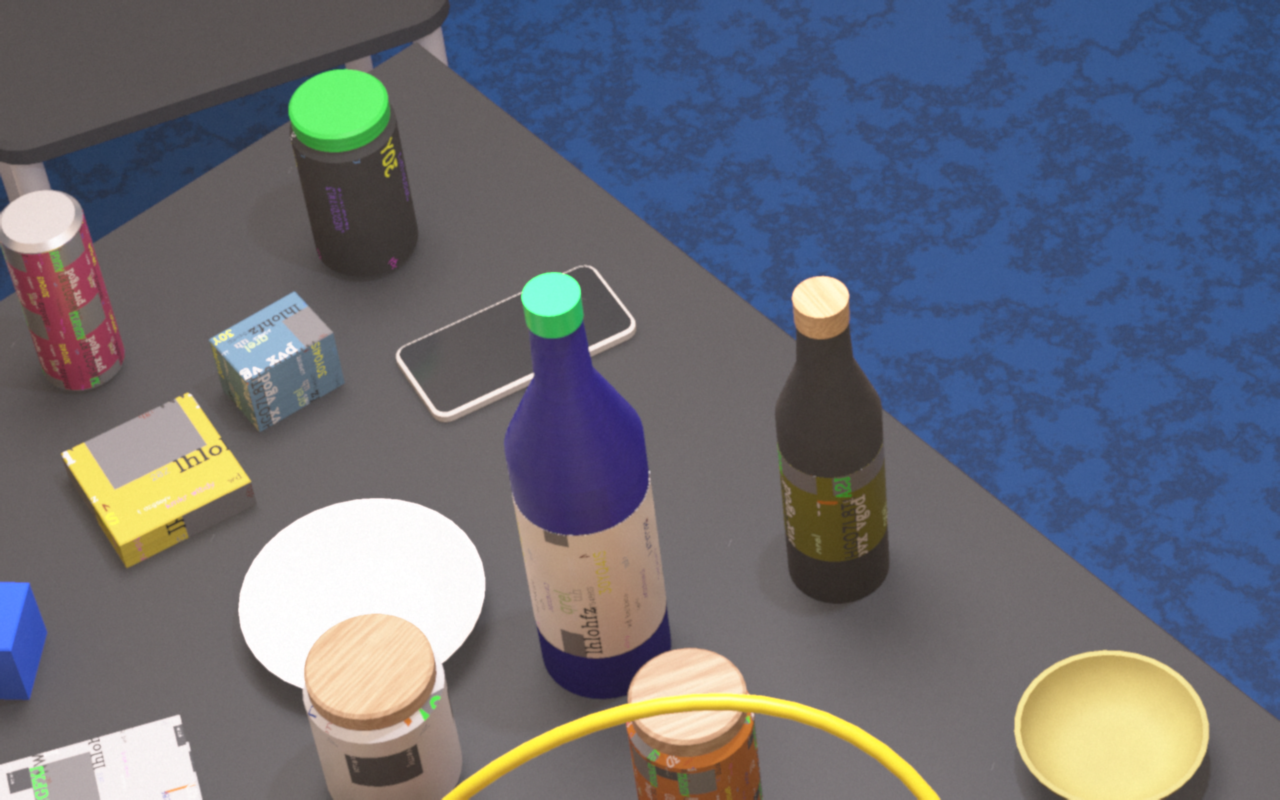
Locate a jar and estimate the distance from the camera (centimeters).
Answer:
[694,738], 174.0 centimeters

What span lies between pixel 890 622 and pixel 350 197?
0.444 metres

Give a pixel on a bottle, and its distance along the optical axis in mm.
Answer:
[831, 455], 1842 mm

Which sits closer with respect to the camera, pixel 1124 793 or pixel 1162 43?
pixel 1124 793

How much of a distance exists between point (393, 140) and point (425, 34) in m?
0.947

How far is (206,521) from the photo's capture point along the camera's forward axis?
201.7 centimetres

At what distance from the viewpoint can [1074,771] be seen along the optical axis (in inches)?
72.68

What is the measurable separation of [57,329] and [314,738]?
0.365m

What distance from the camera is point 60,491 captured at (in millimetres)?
2052

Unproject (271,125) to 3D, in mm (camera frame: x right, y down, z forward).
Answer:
(-398, -296, 3592)

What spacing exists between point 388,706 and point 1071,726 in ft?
1.262

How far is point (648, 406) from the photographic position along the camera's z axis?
80.95 inches

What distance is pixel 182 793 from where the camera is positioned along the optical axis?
1.860 meters

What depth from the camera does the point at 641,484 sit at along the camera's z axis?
70.95 inches

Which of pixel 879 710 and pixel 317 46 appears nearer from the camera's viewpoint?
pixel 879 710

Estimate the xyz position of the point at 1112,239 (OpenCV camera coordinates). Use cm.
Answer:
(47.9, -16.3, 337.2)

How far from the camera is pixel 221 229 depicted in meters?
2.191

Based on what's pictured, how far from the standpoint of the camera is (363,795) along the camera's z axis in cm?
184.3

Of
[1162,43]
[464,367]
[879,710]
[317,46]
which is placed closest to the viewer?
[879,710]
